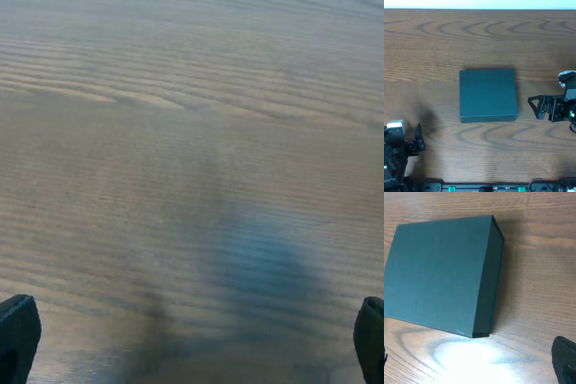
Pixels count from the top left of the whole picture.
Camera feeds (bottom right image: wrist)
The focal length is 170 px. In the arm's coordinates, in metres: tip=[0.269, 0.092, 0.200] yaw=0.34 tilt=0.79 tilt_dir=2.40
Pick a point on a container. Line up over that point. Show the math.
Container: pixel (440, 275)
Spot straight below the gripper: (522, 338)
Offset right in the image: about -0.101 m
Offset up in the image: about 0.095 m
Image right, in the arm's axes = (cos(yaw), sin(yaw)) = (cos(0.34), sin(0.34)) = (0.943, 0.333)
Image up, in the arm's axes = (-sin(yaw), cos(yaw)) = (-0.333, 0.943)
Move = offset right * image right + offset up * image up = -0.101 * (0.943, 0.333) + 0.095 * (-0.333, 0.943) = (-0.127, 0.056) m
Target = tip + move = (0.269, 0.092) + (-0.127, 0.056) = (0.142, 0.148) m
Distance to move = sqrt((-0.127)^2 + 0.056^2) = 0.139 m
Lined up before the move (within 0.02 m)? 0.139 >= 0.02, so no
